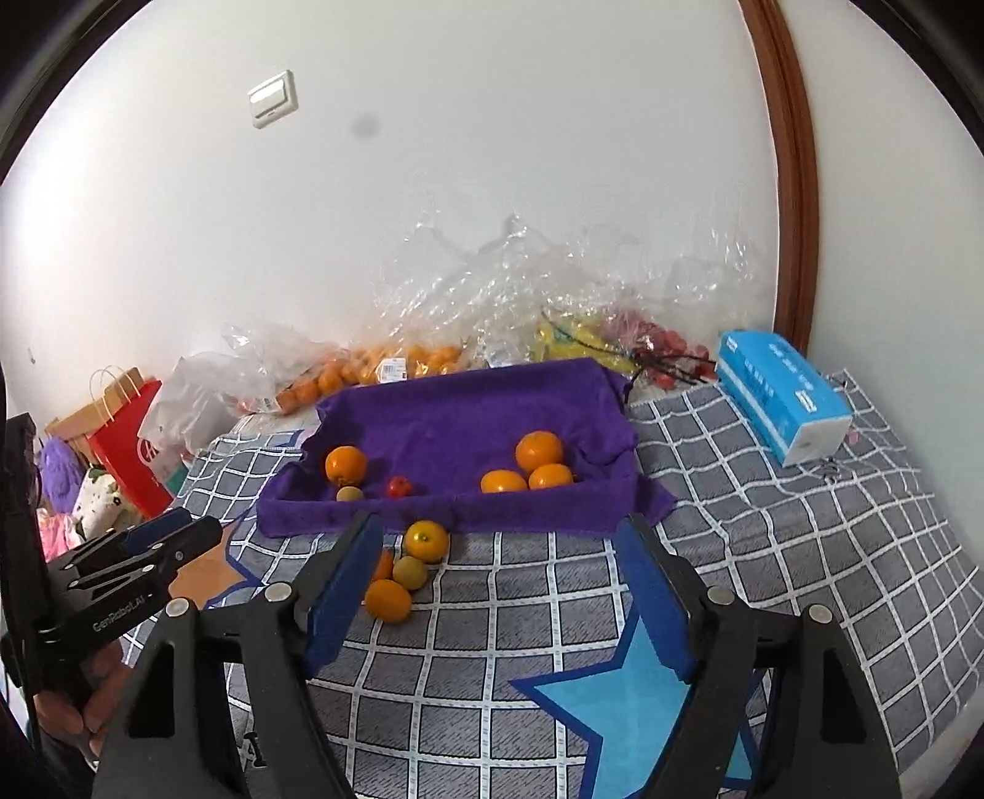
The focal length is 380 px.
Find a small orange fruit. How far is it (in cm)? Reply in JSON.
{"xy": [541, 447], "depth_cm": 32.5}
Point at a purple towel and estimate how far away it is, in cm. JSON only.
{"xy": [435, 431], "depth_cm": 42.5}
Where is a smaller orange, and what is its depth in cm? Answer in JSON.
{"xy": [387, 600], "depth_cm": 23.3}
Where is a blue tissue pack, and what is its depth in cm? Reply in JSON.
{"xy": [791, 406], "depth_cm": 26.2}
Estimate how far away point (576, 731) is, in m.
0.156
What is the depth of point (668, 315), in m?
0.446
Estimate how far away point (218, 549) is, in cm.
30.7
